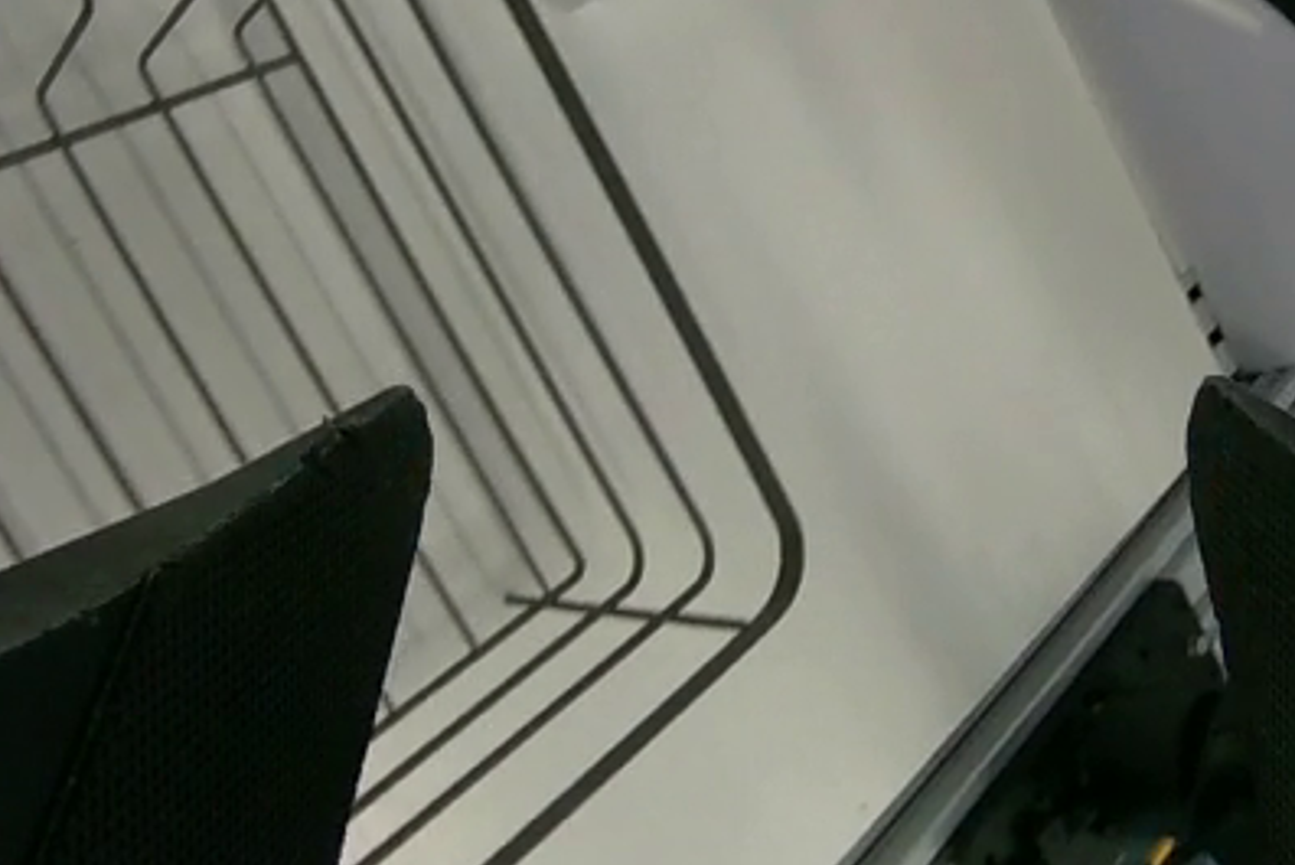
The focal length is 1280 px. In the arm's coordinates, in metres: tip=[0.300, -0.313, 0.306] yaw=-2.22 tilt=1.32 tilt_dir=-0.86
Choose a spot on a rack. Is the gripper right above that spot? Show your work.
Rack: pixel (135, 177)
Spot straight below the gripper: (164, 603)
Gap right in the picture ≈ -0.029 m
Gap up in the picture ≈ 0.121 m
Picture right, in the arm's axes = (cos(yaw), sin(yaw)) = (cos(-2.22), sin(-2.22)) = (-0.605, -0.797)
Picture up, in the arm's axes = (-sin(yaw), cos(yaw)) = (0.797, -0.605)
Move = gap right × picture right + gap up × picture up = -0.029 × (-0.605, -0.797) + 0.121 × (0.797, -0.605) = (0.114, -0.050) m
New position = tip + move = (0.300, -0.313) + (0.114, -0.050) = (0.414, -0.363) m
Distance to move = √(0.114² + (-0.050)²) = 0.124 m
Lined up (within 0.02 m)? 0.124 ≥ 0.02, so no
